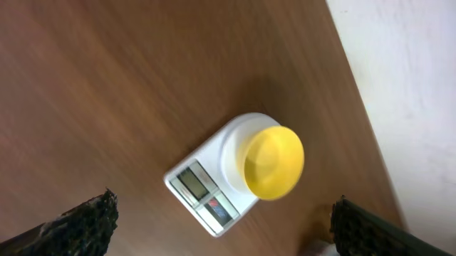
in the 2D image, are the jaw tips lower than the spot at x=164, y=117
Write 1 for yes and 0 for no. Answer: 1.
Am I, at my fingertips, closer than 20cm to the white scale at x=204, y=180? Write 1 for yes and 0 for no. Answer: 0
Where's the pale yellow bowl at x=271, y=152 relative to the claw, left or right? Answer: Should be right.
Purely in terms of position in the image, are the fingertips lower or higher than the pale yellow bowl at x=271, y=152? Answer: In the image, the fingertips appear lower than the pale yellow bowl at x=271, y=152.
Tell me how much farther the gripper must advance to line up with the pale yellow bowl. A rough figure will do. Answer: Around 28cm to go.
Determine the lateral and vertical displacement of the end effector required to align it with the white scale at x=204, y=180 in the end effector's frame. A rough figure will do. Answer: To center the white scale at x=204, y=180 on the tool axis, the gripper moves 4cm to the left and 18cm down.
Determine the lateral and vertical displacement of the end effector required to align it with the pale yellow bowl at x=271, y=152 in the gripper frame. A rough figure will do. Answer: Move the gripper 8cm to the right and 15cm down.
